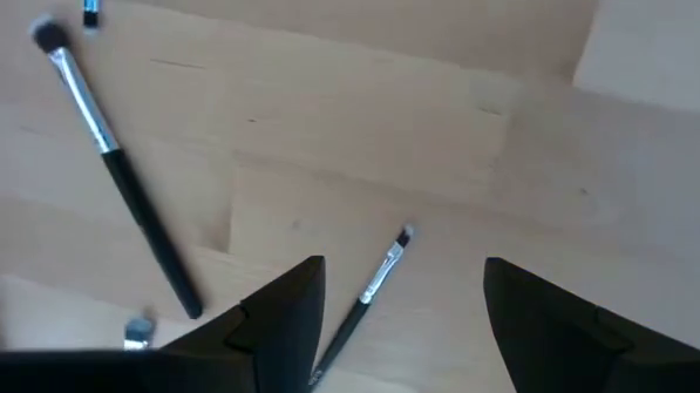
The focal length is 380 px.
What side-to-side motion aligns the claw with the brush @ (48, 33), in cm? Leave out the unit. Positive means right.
-13.4
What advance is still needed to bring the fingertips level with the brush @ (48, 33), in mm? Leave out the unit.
61
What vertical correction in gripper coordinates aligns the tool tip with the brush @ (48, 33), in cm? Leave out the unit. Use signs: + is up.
6.7
